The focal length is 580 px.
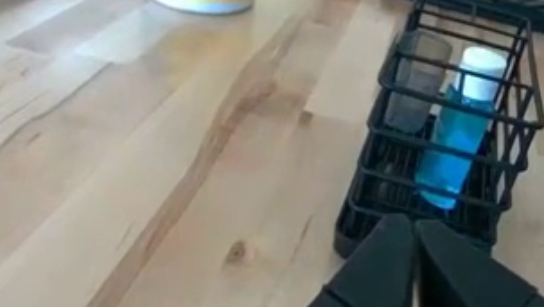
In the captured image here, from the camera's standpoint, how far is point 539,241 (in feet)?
1.070

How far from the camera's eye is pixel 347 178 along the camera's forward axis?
358 mm

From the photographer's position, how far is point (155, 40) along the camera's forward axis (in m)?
0.483

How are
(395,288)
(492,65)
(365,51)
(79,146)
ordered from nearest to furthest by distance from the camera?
(395,288) < (492,65) < (79,146) < (365,51)

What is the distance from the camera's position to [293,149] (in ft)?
1.237

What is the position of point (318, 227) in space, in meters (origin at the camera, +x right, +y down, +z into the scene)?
(0.026, 0.040, 0.317)

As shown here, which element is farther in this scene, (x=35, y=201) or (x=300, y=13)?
(x=300, y=13)

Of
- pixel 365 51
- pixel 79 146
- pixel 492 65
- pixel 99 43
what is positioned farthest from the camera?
pixel 365 51

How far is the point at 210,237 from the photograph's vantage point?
0.302 metres

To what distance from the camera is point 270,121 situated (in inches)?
15.91

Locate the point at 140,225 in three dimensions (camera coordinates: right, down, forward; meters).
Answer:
(-0.064, 0.036, 0.304)

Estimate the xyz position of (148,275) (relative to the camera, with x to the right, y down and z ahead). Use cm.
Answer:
(-5.5, 5.5, 27.6)

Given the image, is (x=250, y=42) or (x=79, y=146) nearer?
(x=79, y=146)

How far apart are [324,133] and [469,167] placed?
0.386 feet

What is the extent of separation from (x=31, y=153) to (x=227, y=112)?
0.123m

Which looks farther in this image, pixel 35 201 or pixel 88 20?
pixel 88 20

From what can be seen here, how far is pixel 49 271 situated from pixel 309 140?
0.586ft

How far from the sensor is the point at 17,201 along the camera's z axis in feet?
1.010

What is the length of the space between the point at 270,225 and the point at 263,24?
28.1 cm

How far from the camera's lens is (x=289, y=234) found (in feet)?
1.014

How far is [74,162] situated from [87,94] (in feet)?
0.253

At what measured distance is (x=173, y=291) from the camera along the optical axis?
0.886 feet

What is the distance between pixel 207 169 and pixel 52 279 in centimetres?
10.7
